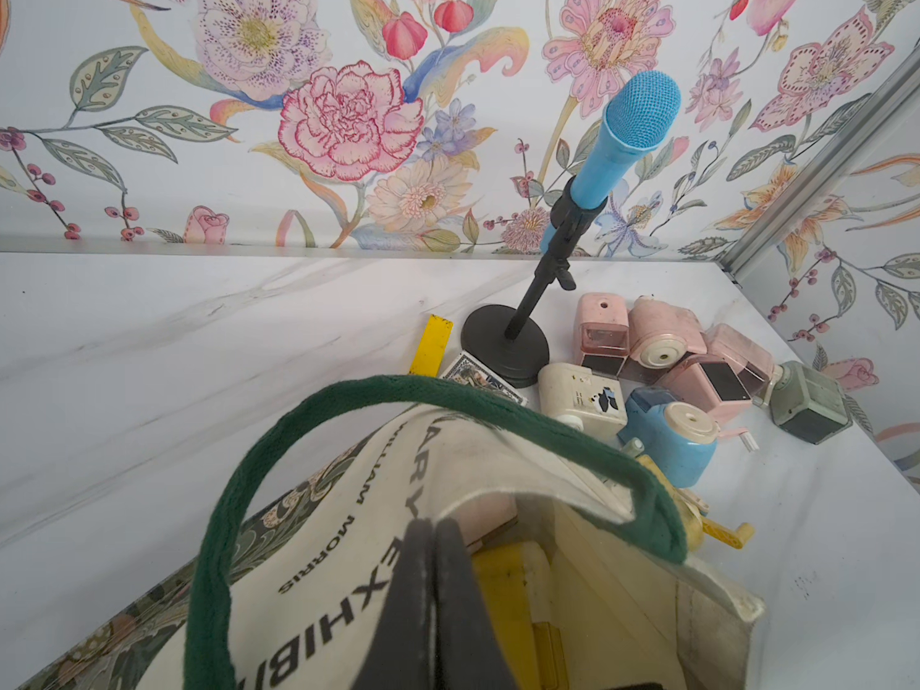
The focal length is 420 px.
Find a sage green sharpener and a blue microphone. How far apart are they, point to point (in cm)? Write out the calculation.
Sage green sharpener: pixel (809, 413), depth ≈ 50.4 cm
Blue microphone: pixel (645, 107), depth ≈ 28.5 cm
Gap in the image plane ≈ 39.7 cm
Depth gap = 50.4 - 28.5 = 21.9 cm
Total distance = √(gap in the image plane² + depth gap²) = √(39.7² + 21.9²) = 45.3 cm
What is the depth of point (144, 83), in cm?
38.8
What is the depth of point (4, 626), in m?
0.263
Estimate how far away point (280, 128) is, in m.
0.442
